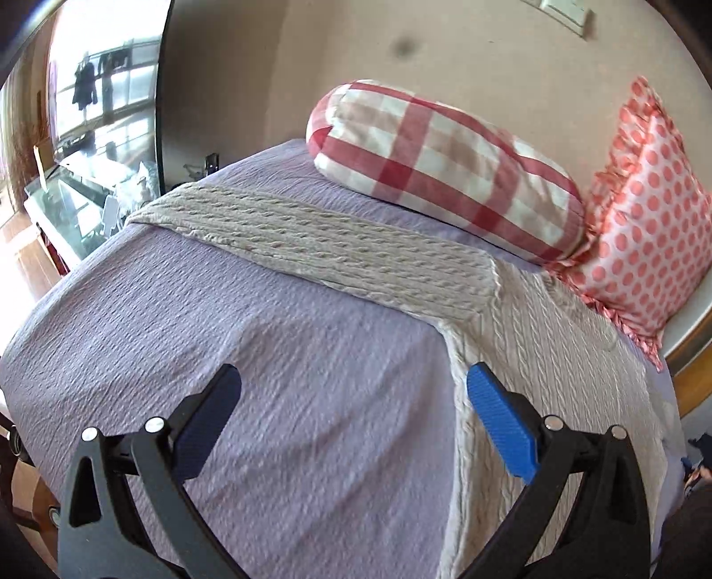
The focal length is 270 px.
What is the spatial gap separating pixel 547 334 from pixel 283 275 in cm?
27.4

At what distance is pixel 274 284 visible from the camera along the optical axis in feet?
0.659

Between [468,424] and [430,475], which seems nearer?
[430,475]

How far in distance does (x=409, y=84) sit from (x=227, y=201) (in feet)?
1.117

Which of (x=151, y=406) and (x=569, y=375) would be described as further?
(x=569, y=375)

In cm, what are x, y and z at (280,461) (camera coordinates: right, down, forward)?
(-3.8, 8.8, 11.9)

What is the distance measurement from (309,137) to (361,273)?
18.6cm

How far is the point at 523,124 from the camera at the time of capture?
0.319 meters

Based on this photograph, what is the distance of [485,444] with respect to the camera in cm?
14.0

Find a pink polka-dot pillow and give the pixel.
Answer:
[645,249]

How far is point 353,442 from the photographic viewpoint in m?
0.136

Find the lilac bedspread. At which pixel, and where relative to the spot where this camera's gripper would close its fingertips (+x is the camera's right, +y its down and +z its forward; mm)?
(266, 356), offset (-53, 4, 29)

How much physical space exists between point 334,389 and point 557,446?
5.01 inches

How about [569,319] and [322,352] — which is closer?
[322,352]

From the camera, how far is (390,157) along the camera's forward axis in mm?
267

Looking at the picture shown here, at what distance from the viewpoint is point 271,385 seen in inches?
5.84

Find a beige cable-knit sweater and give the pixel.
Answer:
[534,356]

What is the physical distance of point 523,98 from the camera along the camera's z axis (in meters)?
0.290

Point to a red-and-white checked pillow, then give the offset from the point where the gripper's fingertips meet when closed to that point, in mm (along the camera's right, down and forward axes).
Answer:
(445, 164), offset (102, -177, 135)

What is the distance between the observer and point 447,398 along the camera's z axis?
17.0 cm

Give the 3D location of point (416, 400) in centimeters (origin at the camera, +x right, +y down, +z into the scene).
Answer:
(4.1, 6.9, 16.4)
